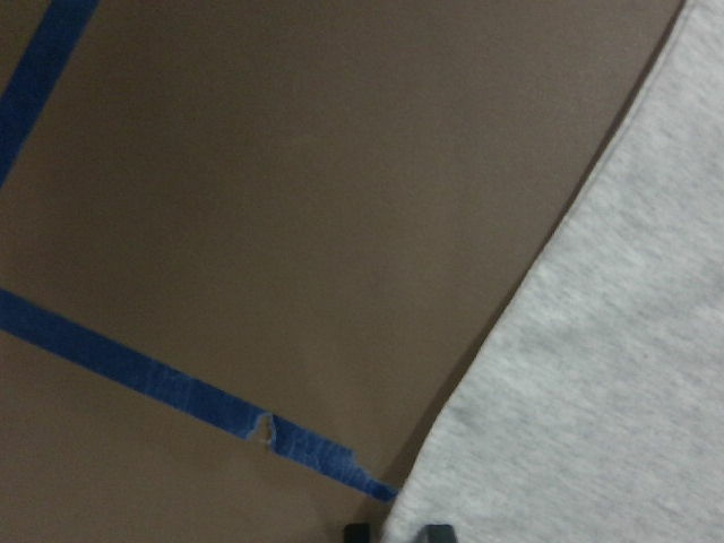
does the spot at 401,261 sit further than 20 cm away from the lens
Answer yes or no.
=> No
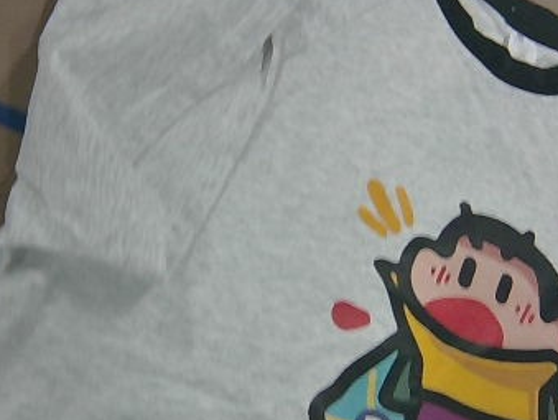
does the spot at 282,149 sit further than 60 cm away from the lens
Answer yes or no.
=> No
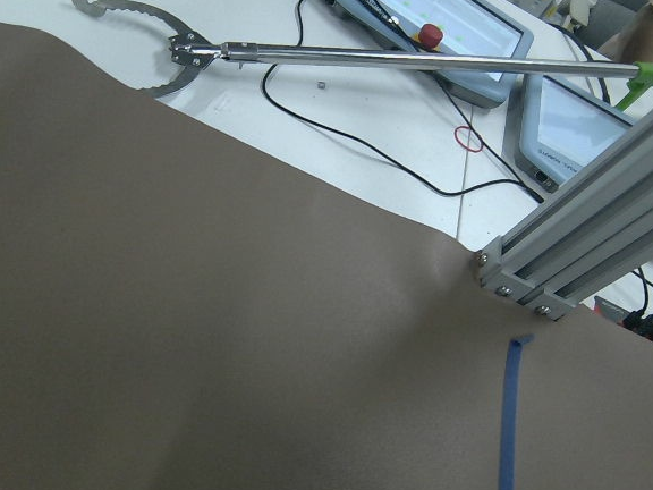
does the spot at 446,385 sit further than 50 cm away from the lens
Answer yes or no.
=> No
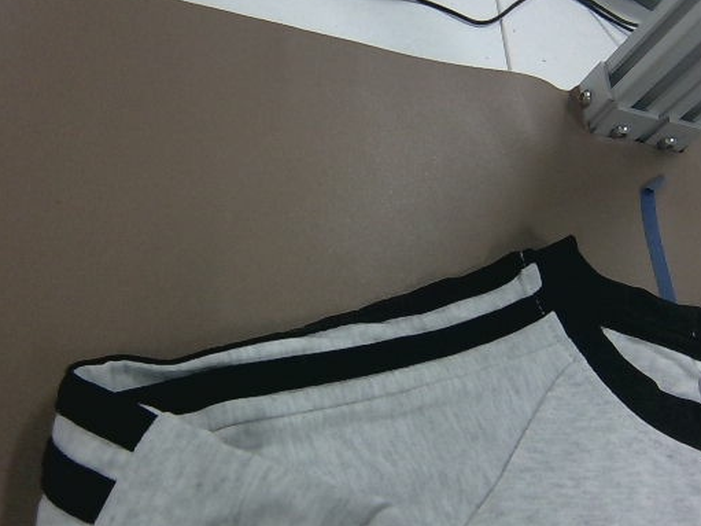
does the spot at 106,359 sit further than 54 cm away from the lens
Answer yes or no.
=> No
